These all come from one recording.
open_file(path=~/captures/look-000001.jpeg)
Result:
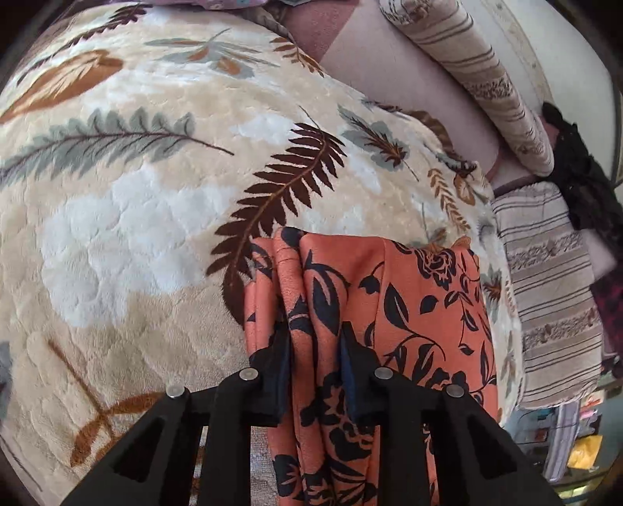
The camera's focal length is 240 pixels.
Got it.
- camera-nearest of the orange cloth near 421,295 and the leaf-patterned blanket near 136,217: The leaf-patterned blanket
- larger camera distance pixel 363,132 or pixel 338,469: Pixel 363,132
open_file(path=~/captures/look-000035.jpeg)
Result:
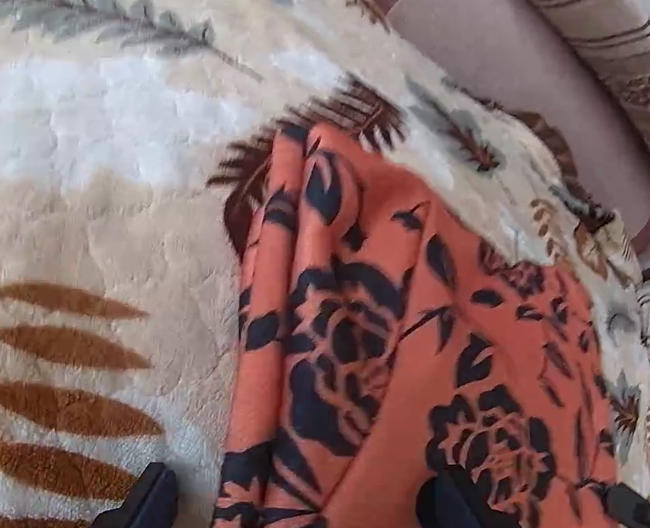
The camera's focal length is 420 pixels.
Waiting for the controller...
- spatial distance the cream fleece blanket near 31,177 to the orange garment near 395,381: 14 cm
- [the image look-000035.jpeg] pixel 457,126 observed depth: 40 cm
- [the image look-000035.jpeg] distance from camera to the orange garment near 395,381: 12 cm
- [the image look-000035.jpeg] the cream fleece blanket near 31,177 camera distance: 12 cm
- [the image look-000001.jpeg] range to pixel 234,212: 15 cm
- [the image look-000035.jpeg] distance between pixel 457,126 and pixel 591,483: 34 cm
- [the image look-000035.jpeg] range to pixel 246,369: 11 cm
